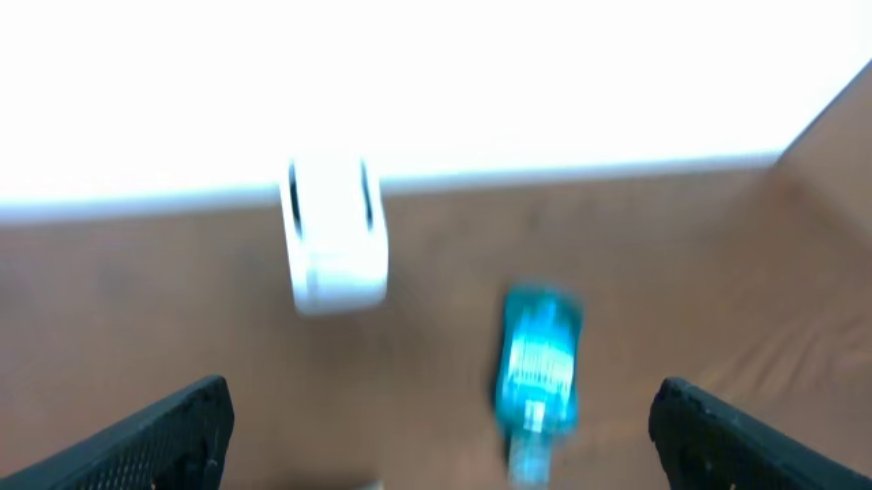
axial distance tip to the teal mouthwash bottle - 20.3 cm
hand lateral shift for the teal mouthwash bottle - 8.2 cm to the right
